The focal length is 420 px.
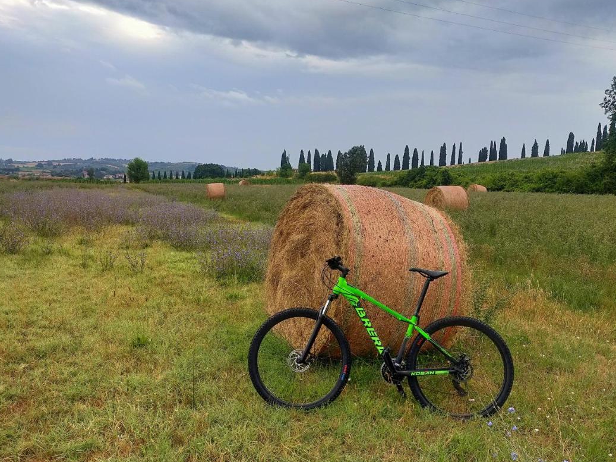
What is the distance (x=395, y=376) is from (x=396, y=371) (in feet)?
0.18

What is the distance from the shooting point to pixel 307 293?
198 inches

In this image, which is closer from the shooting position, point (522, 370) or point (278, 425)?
point (278, 425)

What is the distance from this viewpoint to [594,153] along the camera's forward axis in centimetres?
7590

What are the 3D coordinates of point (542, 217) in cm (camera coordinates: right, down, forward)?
(748, -42, 1315)

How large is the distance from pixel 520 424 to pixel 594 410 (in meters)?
0.82

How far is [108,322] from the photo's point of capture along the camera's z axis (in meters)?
5.74

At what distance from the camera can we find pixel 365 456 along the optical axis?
3.11 meters

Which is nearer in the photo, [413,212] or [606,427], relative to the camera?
[606,427]

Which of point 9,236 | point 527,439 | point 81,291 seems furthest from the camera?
point 9,236

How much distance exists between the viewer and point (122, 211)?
1589 cm

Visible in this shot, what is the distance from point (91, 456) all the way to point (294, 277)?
8.97 feet

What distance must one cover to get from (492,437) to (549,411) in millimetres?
821

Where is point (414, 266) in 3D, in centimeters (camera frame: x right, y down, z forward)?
(110, 37, 429)

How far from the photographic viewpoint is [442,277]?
14.3 feet

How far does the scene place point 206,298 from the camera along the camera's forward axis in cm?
690

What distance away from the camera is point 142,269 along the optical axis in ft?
27.8

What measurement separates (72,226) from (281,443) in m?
12.2

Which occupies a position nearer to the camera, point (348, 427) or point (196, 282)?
point (348, 427)

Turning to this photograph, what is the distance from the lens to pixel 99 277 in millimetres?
8001

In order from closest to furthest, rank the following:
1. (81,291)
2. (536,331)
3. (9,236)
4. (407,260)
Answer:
(407,260)
(536,331)
(81,291)
(9,236)

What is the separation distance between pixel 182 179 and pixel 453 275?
69.5 metres

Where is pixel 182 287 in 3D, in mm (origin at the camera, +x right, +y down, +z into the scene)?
(-2222, 1000, 7515)
